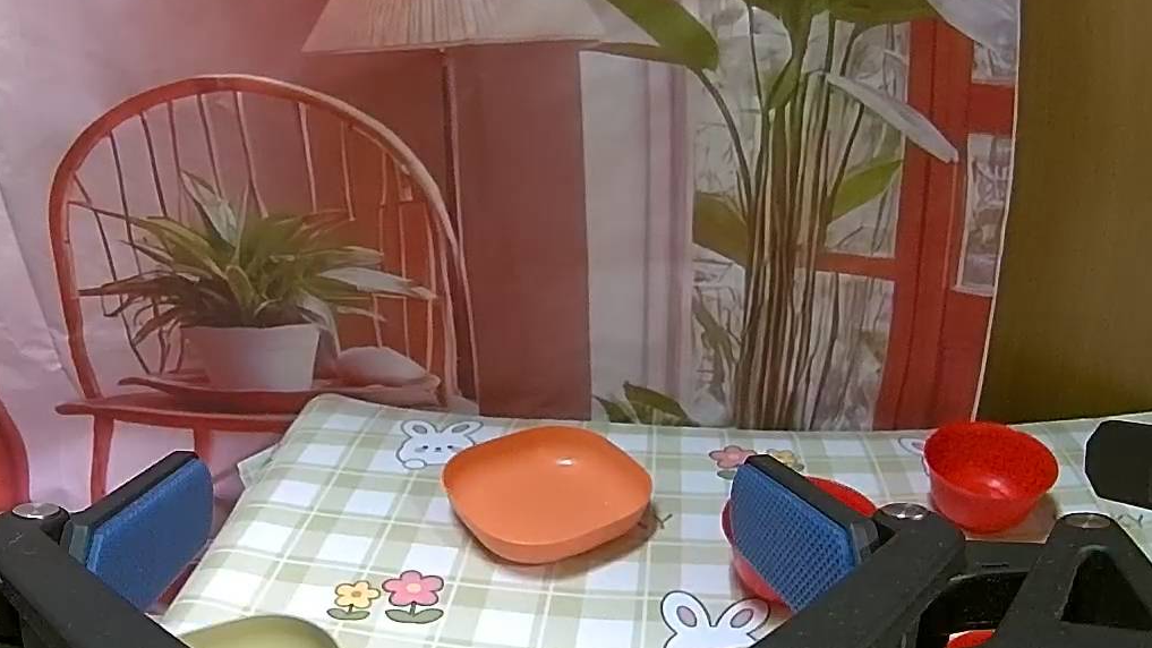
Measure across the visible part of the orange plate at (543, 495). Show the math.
True size ≈ 14.6 cm
Edges: (461, 520), (638, 464)
Size in the image = sqrt((638 - 461)^2 + (520 - 464)^2) = 186 px
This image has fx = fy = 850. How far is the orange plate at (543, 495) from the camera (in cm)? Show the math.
Distance from the camera = focal length * true size / size in the image = 850 * 14.6 / 186 = 66.7 cm
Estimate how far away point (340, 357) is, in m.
0.828
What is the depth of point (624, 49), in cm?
65.7
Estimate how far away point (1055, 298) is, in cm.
68.1
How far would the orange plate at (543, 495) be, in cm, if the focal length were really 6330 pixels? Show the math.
Distance from the camera = focal length * true size / size in the image = 6330 * 14.6 / 186 = 496.9 cm
